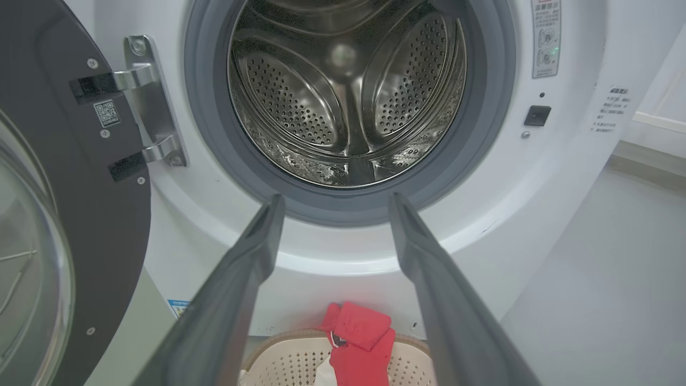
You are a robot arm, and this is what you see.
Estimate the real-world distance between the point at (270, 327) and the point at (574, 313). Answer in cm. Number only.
69.7

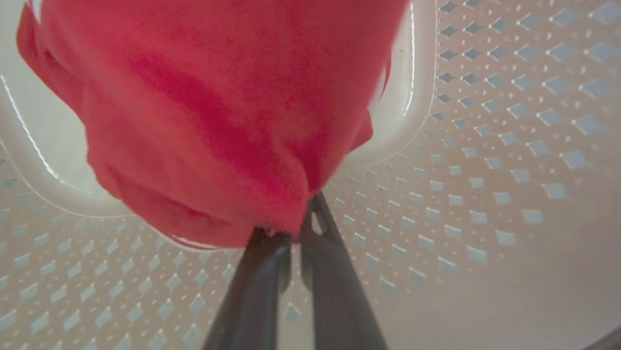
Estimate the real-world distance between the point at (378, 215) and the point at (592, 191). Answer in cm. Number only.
9.3

